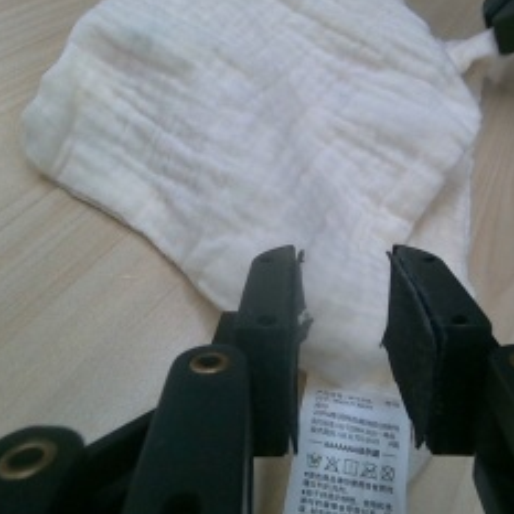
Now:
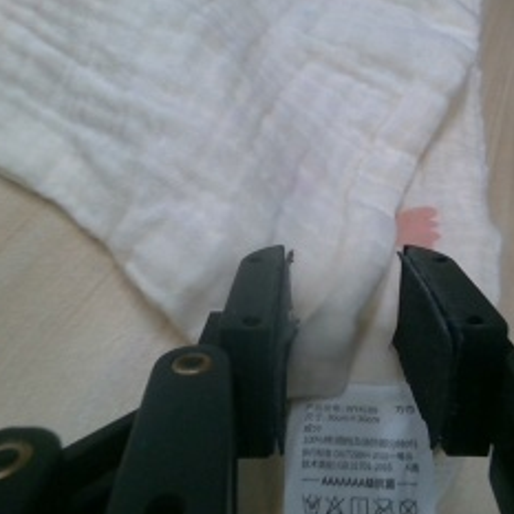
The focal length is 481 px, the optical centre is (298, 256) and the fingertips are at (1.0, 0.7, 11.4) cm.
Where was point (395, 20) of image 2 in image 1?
[408, 107]
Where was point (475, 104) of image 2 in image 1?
[465, 186]
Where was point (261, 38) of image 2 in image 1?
[299, 119]
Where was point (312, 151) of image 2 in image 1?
[334, 206]
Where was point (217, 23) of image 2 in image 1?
[268, 106]
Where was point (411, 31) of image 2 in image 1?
[418, 118]
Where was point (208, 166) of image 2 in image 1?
[258, 208]
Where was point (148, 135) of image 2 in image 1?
[215, 186]
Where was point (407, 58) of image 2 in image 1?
[414, 139]
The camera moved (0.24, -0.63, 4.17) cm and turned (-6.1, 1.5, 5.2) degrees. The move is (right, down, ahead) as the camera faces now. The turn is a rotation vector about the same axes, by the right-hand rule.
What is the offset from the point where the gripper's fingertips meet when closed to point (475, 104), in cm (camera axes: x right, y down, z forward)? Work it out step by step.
In image 1: (465, 186)
Lens distortion: small
Corrected for the turn = (465, 186) rotated by (6.1, -1.5, -5.2) degrees = (445, 119)
Parallax in x = 445 − 475 = -30 px
Pixels from centre = 445 − 298 = 147 px
Depth = (focal length × move right − pixels from centre × move ahead) ÷ parallax = (481 × 0.24 − 147 × 4.17) ÷ (-30) = (115.44 − 612.99) ÷ (-30) = -497.55 ÷ (-30) = 16.6 cm
Right of the camera = (x − centre x) × depth ÷ focal length = (475 − 298) × 16.6 ÷ 481 = 6.1 cm
Down from the camera = (y − centre y) × depth ÷ focal length = (104 − 256) × 16.6 ÷ 481 = -5.2 cm
Offset = (right, down, depth) − fingertips = (6.1, -5.2, 16.6) − (1.0, 0.7, 11.4) = (5.1, -5.9, 5.2) cm
Would closing now pinch that exact spot? no
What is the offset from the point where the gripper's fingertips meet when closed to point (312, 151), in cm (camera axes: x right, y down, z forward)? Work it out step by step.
In image 1: (334, 206)
Lens distortion: small
Corrected for the turn = (334, 206) rotated by (6.1, -1.5, -5.2) degrees = (315, 151)
Parallax in x = 315 − 312 = 3 px, too small to triangulate
Depth by eye ≈ 14.4 cm
Right of the camera = (x − centre x) × depth ÷ focal length = (312 − 298) × 14.4 ÷ 481 = 0.4 cm
Down from the camera = (y − centre y) × depth ÷ focal length = (151 − 256) × 14.4 ÷ 481 = -3.1 cm
Offset = (right, down, depth) − fingertips = (0.4, -3.1, 14.4) − (1.0, 0.7, 11.4) = (-0.6, -3.8, 3.0) cm
Would closing now pinch that exact spot? no
